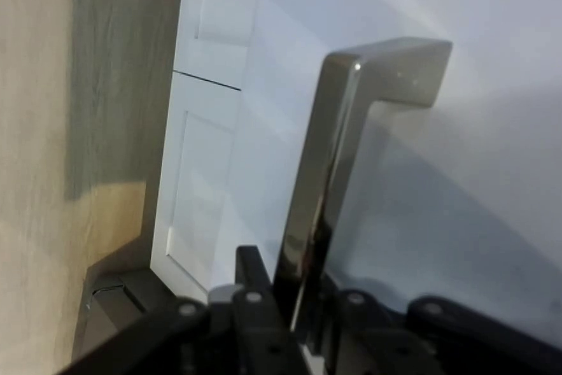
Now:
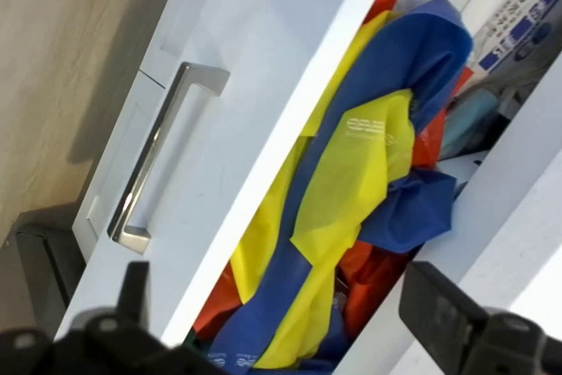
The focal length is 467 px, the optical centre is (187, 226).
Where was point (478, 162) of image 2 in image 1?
out of view
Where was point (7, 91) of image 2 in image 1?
[34, 145]
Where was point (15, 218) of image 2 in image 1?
[84, 275]
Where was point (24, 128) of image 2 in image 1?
[64, 177]
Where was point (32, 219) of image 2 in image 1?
[101, 270]
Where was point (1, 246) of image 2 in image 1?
[79, 307]
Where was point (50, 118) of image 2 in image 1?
[88, 156]
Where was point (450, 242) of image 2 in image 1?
out of view
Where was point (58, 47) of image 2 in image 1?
[73, 75]
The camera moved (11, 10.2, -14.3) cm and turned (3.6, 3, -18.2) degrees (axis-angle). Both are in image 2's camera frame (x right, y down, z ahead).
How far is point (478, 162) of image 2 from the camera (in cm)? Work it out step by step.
Same point in image 1: out of view, so can't triangulate
Depth ≈ 37.1 cm
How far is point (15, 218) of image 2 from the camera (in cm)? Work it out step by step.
Same point in image 1: (84, 275)
Lens distortion: small
Without the rotation = (84, 275) rotated by (-3.6, -3, 18.2) degrees = (43, 266)
Disparity in y = 266 − 218 = 48 px
Pixels from centre = 266 − 226 = 40 px
Depth = (focal length × move down − pixels from centre × move ahead) / disparity = (467 × 10.2 − 40 × (-14.3)) / 48 = (4763.4 − (-572)) / 48 = 5335.4 / 48 = 111.2 cm
